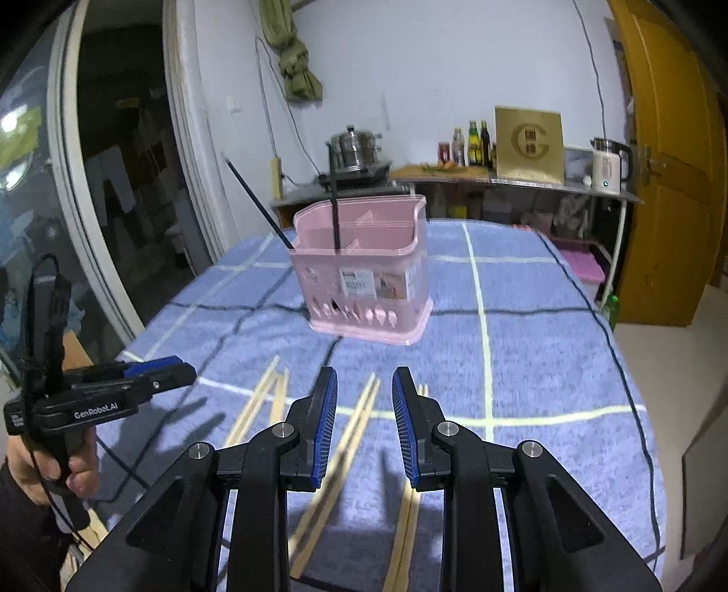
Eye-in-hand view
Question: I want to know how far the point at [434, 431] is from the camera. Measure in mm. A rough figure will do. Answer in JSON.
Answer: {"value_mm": 76}

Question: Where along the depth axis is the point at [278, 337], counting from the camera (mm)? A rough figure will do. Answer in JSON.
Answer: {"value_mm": 349}

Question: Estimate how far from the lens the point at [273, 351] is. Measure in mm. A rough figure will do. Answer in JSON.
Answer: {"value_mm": 327}

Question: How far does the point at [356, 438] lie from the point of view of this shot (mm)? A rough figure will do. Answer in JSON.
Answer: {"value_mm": 217}

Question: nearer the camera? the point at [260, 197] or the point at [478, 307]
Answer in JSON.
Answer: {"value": "point at [478, 307]"}

